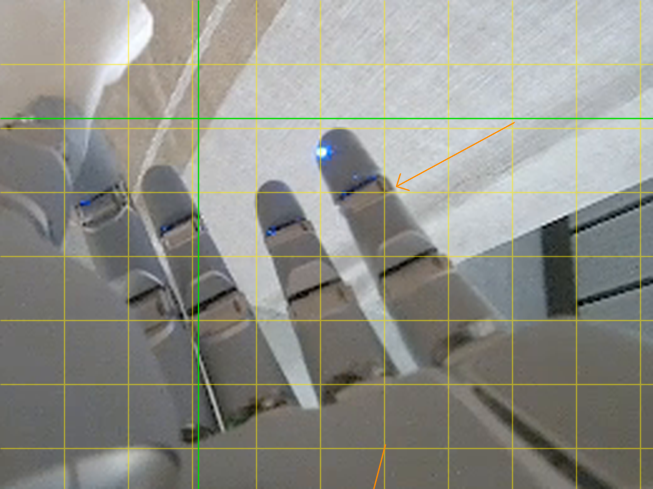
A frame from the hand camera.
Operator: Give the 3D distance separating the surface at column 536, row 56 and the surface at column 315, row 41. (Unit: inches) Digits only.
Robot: 8.0
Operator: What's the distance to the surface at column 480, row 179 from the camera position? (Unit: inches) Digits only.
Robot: 30.1
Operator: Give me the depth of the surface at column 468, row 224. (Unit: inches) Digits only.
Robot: 33.2
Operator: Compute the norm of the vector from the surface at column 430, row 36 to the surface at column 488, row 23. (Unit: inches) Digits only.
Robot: 1.9
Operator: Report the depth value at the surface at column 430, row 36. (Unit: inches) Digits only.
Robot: 23.4
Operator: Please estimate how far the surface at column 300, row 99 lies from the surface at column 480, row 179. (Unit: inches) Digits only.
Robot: 9.6
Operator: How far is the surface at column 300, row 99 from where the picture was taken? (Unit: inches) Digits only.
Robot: 26.2
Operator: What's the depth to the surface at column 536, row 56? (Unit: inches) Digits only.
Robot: 24.1
